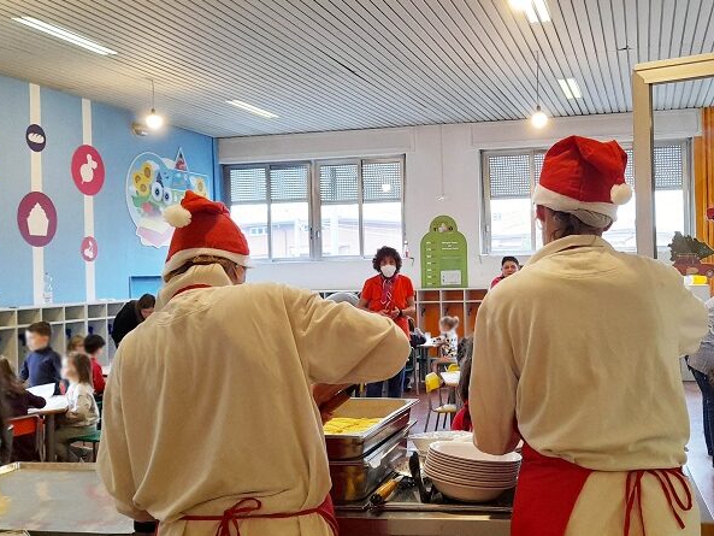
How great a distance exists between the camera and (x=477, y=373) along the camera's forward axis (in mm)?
1817

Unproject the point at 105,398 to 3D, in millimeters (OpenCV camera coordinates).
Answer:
(-604, 313, 1835)

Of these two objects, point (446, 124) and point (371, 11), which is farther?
point (446, 124)

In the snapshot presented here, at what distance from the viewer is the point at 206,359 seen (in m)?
1.67

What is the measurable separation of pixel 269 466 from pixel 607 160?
1059mm

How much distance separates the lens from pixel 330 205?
11.5 m

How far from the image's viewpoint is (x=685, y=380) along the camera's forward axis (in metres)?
1.91

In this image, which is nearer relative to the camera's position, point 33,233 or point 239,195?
point 33,233

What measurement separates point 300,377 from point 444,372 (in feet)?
16.6

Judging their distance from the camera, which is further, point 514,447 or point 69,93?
point 69,93

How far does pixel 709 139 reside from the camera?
932cm

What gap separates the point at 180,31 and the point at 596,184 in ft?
17.6

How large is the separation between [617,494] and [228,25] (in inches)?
217

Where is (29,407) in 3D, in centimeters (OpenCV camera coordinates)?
(-224, 96, 526)

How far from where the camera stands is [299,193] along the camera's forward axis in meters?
11.7

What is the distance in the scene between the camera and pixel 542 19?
6.24 m

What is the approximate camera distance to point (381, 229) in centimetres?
1133

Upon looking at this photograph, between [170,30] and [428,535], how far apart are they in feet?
18.0

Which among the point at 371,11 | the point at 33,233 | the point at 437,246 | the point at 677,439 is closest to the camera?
the point at 677,439

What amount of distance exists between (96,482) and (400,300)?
5636 mm

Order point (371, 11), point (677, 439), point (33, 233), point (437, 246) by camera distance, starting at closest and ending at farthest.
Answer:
1. point (677, 439)
2. point (371, 11)
3. point (33, 233)
4. point (437, 246)

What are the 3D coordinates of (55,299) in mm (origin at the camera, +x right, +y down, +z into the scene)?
(-3284, 342, 8357)

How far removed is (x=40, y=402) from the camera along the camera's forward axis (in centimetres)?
527
